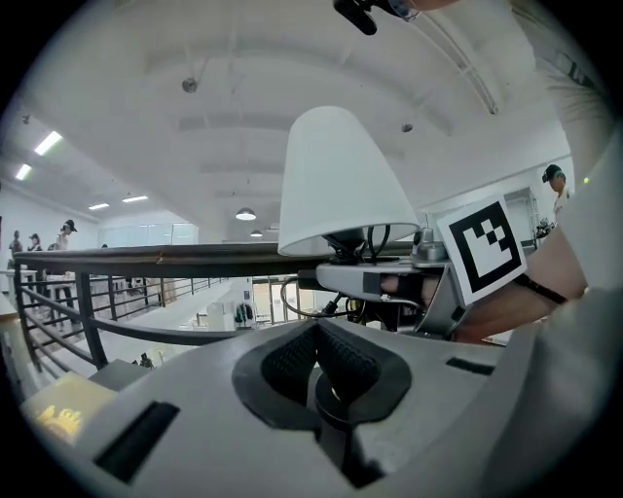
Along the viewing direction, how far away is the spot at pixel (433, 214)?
4.6 meters
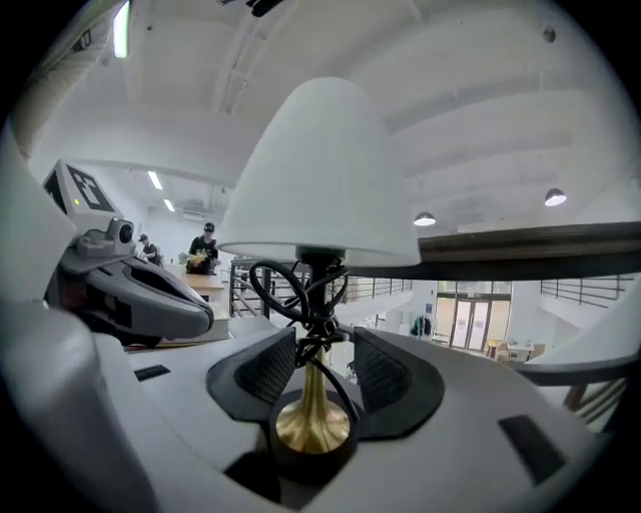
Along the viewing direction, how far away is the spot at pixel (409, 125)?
2.3 meters
